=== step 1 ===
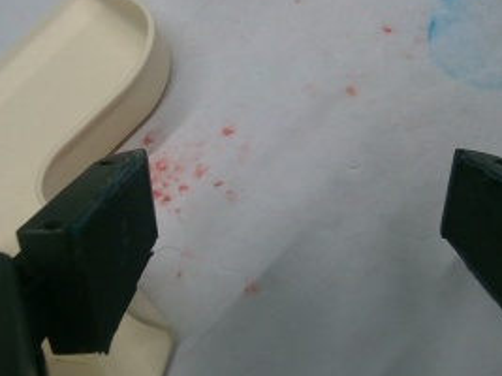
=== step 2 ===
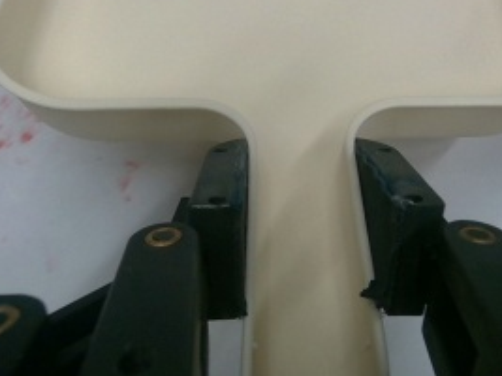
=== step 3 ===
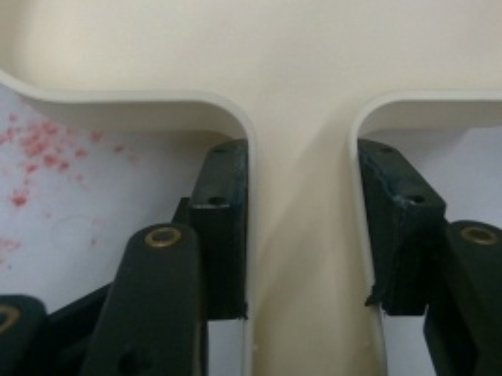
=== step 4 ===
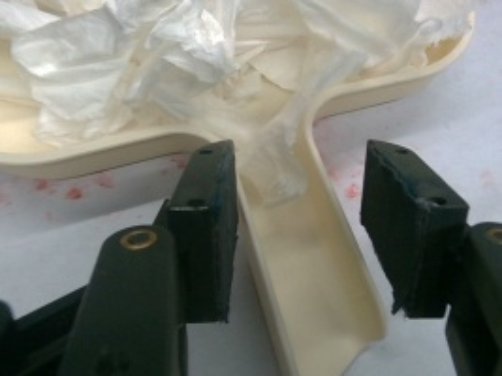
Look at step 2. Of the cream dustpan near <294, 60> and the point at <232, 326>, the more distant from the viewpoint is the point at <232, 326>.
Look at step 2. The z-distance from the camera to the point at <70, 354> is 6 centimeters.
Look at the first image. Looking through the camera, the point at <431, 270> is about 11 centimeters away.
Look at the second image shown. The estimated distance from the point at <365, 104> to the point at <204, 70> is 5 centimeters.
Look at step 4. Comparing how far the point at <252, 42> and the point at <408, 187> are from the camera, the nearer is the point at <408, 187>.
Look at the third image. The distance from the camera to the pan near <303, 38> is 12 centimeters.
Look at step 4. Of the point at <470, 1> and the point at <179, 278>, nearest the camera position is the point at <179, 278>.
